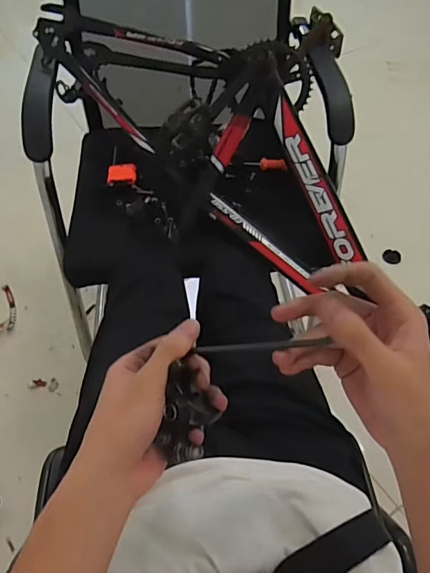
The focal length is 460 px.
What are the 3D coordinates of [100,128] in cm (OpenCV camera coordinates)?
(-25.9, -35.7, 104.2)

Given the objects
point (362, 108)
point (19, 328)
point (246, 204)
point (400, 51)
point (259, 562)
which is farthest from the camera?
point (400, 51)

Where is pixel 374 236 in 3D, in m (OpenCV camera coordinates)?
(0.513, -0.160, 1.475)

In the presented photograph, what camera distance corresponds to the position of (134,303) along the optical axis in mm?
656

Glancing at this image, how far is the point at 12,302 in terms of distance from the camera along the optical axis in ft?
4.166

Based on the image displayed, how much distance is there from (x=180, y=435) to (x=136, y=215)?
1.749 feet

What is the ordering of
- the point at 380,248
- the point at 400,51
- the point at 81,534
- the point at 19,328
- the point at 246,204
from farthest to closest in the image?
the point at 400,51
the point at 380,248
the point at 19,328
the point at 246,204
the point at 81,534

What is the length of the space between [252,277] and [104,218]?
0.320 m

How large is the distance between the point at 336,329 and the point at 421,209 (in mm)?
1335

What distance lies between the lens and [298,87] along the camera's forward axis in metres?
0.822

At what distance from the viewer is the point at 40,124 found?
0.722m

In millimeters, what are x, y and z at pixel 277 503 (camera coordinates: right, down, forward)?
(56, 193, 409)

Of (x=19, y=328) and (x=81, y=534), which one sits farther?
(x=19, y=328)

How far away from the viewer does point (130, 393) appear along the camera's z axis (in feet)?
1.061

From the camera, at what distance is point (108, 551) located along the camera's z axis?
12.51 inches

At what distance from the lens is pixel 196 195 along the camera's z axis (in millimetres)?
803

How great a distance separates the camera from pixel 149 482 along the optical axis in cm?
33.6

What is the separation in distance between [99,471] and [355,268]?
0.222 metres

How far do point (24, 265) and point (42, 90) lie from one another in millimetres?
729

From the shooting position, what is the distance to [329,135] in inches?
30.02

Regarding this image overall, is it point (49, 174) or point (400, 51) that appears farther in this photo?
point (400, 51)

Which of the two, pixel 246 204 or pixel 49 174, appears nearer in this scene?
pixel 49 174

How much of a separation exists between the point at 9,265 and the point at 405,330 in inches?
50.46
